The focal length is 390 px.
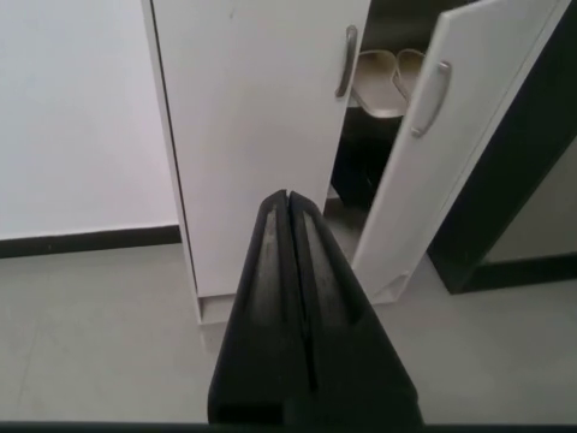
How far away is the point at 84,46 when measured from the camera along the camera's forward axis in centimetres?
74.9

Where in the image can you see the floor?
(29, 325)

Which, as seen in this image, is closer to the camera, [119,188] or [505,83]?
[505,83]

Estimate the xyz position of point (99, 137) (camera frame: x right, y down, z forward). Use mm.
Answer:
(-448, -187, 898)

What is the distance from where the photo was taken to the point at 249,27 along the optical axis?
1.599ft

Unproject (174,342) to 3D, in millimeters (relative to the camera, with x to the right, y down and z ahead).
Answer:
(-304, 334, 1022)

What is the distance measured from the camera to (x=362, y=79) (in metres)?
0.717

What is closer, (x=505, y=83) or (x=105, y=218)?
(x=505, y=83)

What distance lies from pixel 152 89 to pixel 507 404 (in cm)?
115.1

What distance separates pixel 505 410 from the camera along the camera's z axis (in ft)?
3.353

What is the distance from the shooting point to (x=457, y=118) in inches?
25.24

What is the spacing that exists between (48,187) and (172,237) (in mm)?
367

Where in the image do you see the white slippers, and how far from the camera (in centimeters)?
(384,87), 71.8 centimeters

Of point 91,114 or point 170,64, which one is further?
point 91,114

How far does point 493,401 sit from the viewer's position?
40.70 inches

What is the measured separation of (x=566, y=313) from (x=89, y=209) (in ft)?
4.658

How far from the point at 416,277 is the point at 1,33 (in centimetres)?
120.2

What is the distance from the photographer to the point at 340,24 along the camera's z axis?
1.697 feet

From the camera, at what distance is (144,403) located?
0.917 meters
